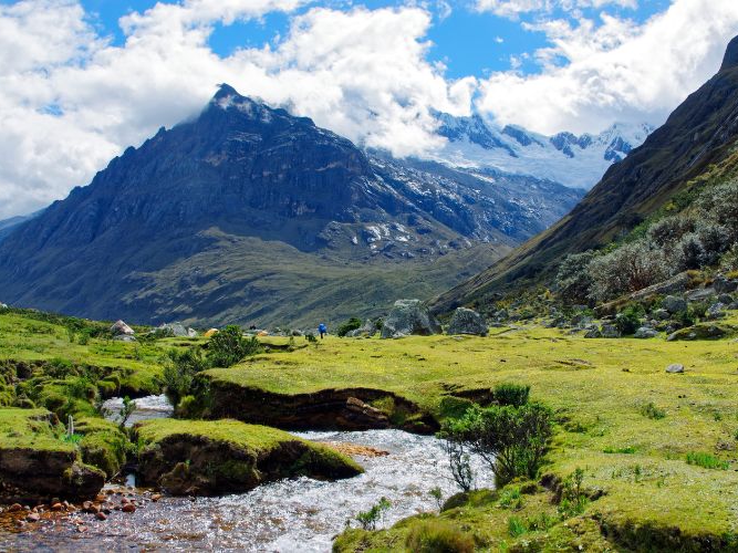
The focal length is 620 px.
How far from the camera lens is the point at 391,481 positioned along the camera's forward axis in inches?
1367

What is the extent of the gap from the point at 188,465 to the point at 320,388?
16.0 m

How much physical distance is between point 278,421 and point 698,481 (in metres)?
33.1

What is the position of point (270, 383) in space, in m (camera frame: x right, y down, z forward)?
(-8.03, 8.75, 50.90)

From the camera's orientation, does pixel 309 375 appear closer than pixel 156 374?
Yes

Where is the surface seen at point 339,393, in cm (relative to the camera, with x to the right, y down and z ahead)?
(-237, 937, 4966)

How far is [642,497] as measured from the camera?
20.4 metres

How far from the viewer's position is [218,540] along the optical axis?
2791 cm

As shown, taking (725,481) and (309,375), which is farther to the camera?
(309,375)

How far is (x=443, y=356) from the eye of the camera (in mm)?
62072

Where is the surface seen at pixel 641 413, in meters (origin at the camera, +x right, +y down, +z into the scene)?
(15.24, 7.66, 34.16)

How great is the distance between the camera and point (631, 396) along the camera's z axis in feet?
123

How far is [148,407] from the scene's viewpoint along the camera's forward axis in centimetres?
6210

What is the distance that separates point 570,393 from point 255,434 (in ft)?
67.6

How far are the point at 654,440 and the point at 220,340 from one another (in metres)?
54.2

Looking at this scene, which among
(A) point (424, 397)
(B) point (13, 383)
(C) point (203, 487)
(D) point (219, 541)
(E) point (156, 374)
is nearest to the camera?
(D) point (219, 541)

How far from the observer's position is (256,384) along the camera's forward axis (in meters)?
50.4

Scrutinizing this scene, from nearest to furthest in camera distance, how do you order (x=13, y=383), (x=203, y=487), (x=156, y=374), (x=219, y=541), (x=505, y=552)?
(x=505, y=552) → (x=219, y=541) → (x=203, y=487) → (x=13, y=383) → (x=156, y=374)

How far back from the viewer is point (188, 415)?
52.7 metres

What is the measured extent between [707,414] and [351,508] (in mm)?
19377

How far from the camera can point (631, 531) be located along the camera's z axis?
18.2 m

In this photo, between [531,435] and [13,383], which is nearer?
[531,435]

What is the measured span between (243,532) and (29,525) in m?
10.1
